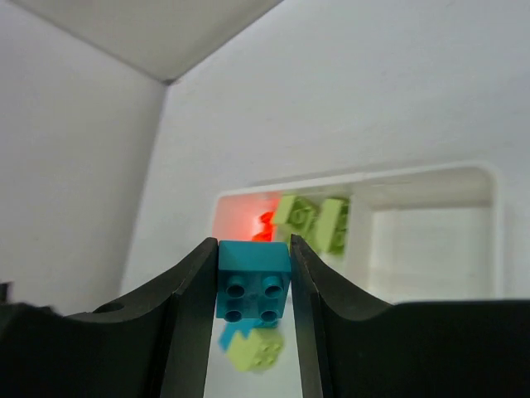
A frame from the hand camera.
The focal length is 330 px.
[request] If the image is read out row by row starting from the top, is the yellow-green lego at column 257, row 352 reached before the blue lego at column 254, row 269?
[reply] no
[request] To push the white tray at column 426, row 224 aside, should the gripper travel along the right or left part of the frame?
[reply] right
[request] If this photo were printed as a transparency, would the white tray at column 426, row 224 appear on the left or right when viewed face-up?
[reply] right
